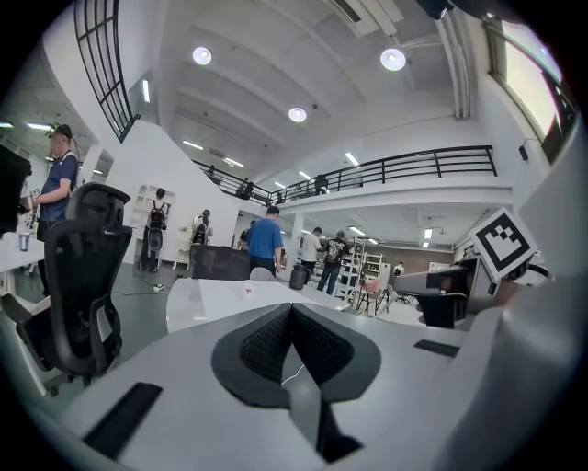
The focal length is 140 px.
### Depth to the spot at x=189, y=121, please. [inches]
Approximately 180.6 inches.

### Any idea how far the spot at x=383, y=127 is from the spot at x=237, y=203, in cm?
I'd say 574.1 centimeters.

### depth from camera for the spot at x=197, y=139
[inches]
It's roughly 226.5 inches from the lens.

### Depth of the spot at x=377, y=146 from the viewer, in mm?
I'd estimate 3097 millimeters.

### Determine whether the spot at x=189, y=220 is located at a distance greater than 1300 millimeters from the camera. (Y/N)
Y.

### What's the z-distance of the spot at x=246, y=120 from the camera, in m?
I'd estimate 4.737 meters.

